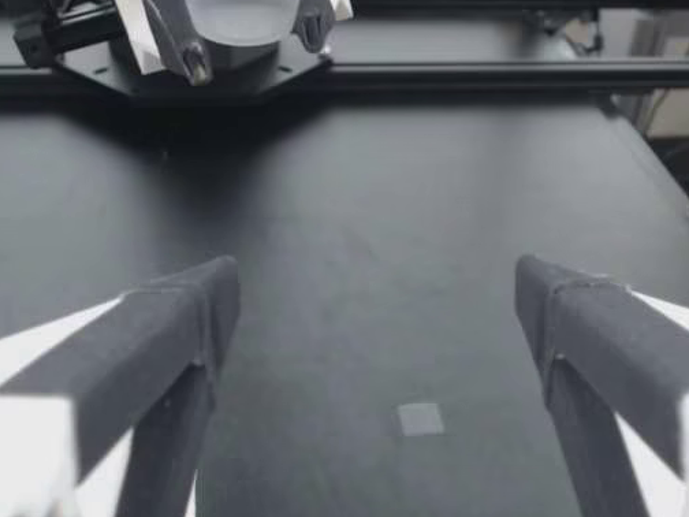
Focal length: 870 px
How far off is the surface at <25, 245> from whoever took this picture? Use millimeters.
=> Approximately 495 millimeters
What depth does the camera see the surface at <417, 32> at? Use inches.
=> Approximately 29.3 inches
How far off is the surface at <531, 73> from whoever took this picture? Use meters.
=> Approximately 0.656 meters
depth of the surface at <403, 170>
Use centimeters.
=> Approximately 57.0 centimeters
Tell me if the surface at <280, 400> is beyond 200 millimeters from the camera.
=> Yes
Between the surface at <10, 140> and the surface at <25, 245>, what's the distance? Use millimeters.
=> Approximately 122 millimeters
